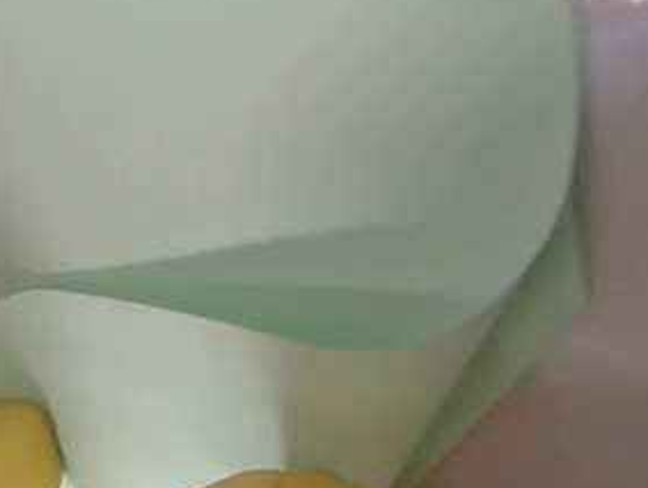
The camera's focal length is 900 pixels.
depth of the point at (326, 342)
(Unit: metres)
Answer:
0.090 metres.
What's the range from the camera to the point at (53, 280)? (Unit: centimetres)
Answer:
11.9 centimetres.
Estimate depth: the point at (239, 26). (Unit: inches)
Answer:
3.4 inches.
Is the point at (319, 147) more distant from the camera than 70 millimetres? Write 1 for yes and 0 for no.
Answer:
1
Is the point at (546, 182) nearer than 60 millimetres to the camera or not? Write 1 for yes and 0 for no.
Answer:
0
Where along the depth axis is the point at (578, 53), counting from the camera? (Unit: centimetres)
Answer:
6.8 centimetres.
